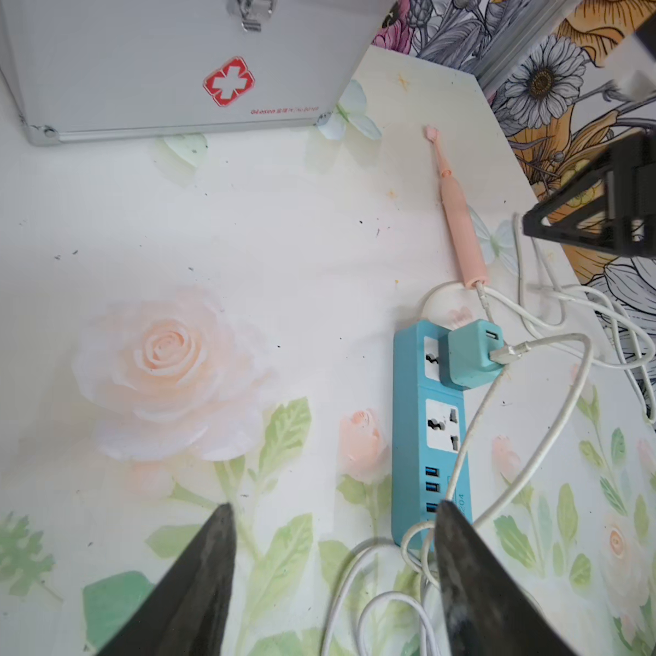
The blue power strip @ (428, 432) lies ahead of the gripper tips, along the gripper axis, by 15 centimetres.
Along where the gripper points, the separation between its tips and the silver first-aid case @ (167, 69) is 22 centimetres.
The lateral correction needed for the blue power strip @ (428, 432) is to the right.
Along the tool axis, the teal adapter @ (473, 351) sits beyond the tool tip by 17 centimetres.
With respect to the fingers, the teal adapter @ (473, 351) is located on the right.
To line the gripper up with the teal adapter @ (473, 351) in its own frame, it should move 10 centimetres to the right and 6 centimetres down.
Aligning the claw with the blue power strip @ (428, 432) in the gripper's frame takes 7 centimetres to the right and 11 centimetres down.
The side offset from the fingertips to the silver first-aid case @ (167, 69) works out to 11 centimetres to the left.
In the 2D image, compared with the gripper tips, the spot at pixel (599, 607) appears lower.
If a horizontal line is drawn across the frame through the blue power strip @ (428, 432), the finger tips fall below it.
